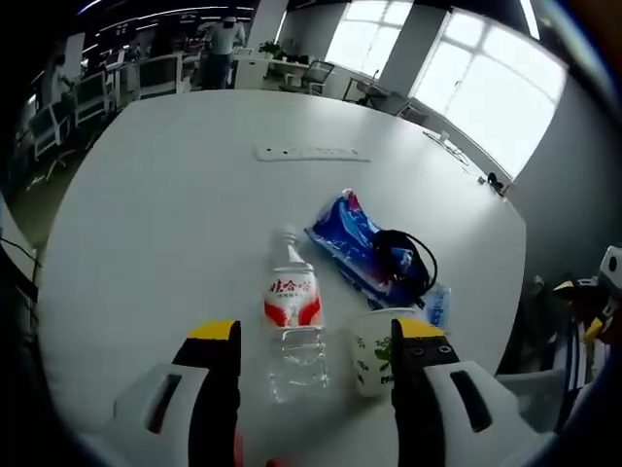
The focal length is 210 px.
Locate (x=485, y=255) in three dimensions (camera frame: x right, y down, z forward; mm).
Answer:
(446, 60, 405)

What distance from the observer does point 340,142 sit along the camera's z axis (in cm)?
51.6

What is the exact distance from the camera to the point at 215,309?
0.577 feet

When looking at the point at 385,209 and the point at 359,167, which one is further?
the point at 359,167

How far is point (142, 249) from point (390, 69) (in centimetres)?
335.4

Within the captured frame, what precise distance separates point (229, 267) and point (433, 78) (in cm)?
302.2

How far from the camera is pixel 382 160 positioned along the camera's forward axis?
0.527 metres

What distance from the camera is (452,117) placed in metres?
1.802

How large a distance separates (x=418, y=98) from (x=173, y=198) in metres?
2.986

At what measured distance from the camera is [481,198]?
714mm

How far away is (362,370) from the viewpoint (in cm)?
14.5

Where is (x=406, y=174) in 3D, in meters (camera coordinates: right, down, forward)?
(0.251, -0.161, 0.518)

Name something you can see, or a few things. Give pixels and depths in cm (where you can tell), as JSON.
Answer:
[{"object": "coiled black cable", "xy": [402, 258]}, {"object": "white worktop", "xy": [176, 214], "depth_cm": 22.8}, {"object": "blue wipes packet", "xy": [353, 243], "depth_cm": 24.6}, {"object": "water bottle", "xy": [293, 321]}, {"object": "paper cup", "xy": [374, 350], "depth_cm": 14.7}, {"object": "power strip", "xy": [311, 153], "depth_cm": 42.5}]

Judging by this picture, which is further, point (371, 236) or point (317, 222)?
point (371, 236)

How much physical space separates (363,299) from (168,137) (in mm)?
496

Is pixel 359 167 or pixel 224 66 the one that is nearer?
pixel 359 167

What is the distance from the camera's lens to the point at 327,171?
15.51 inches

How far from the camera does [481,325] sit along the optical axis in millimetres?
254
